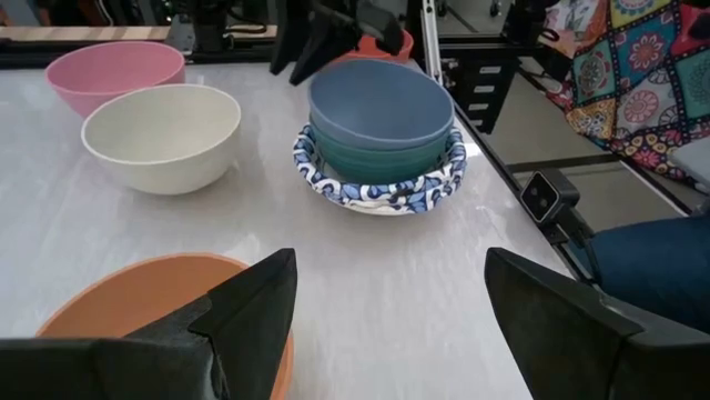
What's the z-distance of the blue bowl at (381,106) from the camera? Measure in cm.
40.6 centimetres
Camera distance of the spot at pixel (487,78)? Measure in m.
0.778 metres
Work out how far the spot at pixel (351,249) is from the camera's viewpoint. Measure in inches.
14.3 inches
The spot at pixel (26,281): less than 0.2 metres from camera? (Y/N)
N
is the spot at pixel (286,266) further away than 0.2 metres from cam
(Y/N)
N
